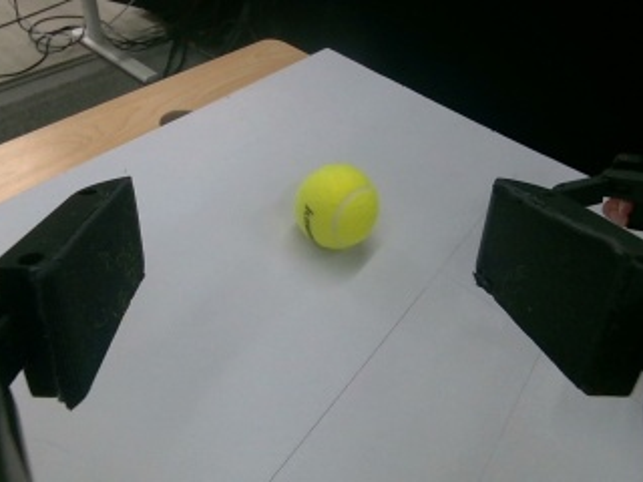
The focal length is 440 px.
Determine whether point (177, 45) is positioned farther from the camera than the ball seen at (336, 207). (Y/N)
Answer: Y
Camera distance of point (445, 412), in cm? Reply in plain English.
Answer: The distance between the lens and point (445, 412) is 29.1cm.
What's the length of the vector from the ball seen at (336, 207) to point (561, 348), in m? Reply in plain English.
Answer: The vector from the ball seen at (336, 207) to point (561, 348) has a length of 0.245m.
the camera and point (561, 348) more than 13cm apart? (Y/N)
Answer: N
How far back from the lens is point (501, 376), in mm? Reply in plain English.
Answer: The distance between the lens and point (501, 376) is 318mm.
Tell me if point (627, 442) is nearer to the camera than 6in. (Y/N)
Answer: N
